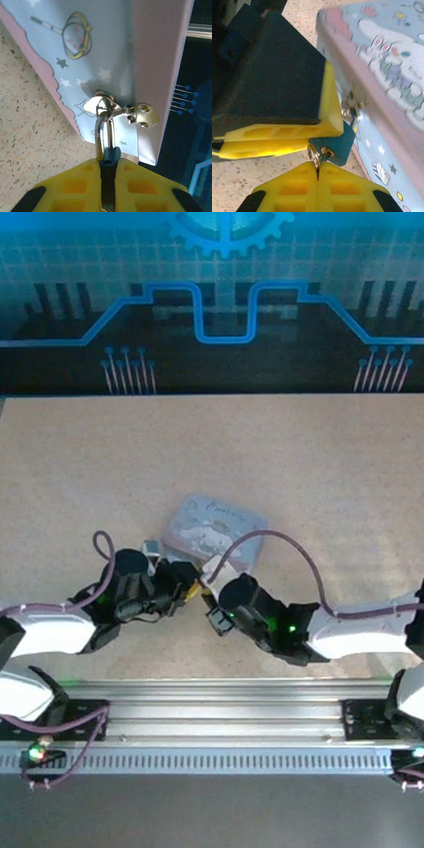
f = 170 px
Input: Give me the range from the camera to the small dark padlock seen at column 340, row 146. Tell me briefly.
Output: Its depth is about 93 mm.
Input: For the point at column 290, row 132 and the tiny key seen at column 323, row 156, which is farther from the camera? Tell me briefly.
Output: The more distant is the tiny key seen at column 323, row 156.
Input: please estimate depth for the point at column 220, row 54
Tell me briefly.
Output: Depth: 61 mm.
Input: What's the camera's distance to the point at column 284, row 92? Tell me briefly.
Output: Around 61 mm.
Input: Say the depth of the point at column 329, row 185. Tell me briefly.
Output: Roughly 68 mm from the viewpoint.
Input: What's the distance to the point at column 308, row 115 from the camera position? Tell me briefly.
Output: That's 63 mm.
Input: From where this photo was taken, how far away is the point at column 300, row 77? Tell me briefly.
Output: Maybe 70 mm.
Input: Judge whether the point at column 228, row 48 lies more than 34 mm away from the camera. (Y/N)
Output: Y
